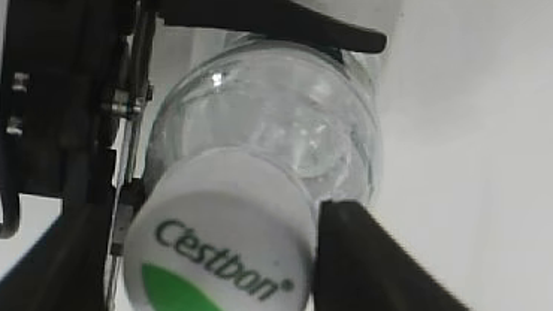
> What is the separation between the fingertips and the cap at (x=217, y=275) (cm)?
0.9 cm
